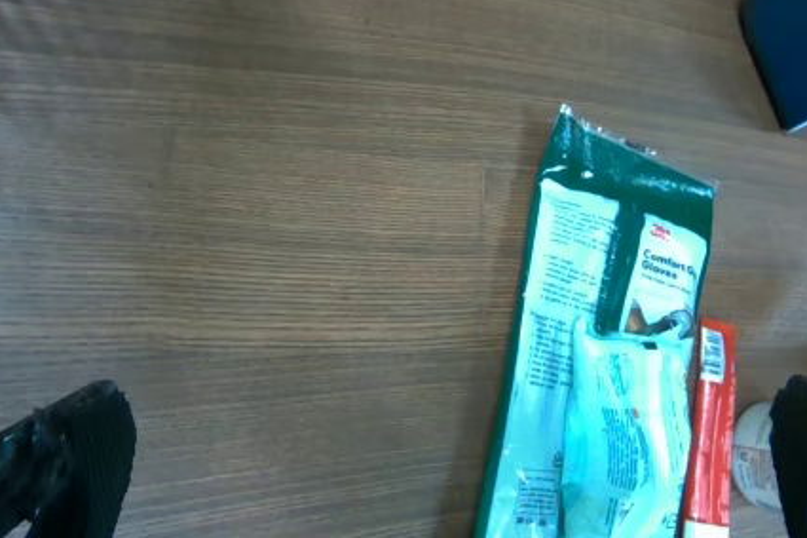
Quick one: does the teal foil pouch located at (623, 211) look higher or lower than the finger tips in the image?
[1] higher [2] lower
1
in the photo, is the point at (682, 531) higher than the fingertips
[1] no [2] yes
1
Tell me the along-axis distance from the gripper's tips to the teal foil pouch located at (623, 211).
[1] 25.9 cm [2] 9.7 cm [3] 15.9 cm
1
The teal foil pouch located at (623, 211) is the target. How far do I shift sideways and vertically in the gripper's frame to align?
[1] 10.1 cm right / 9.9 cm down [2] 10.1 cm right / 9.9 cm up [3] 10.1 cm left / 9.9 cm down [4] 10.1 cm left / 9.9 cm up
1
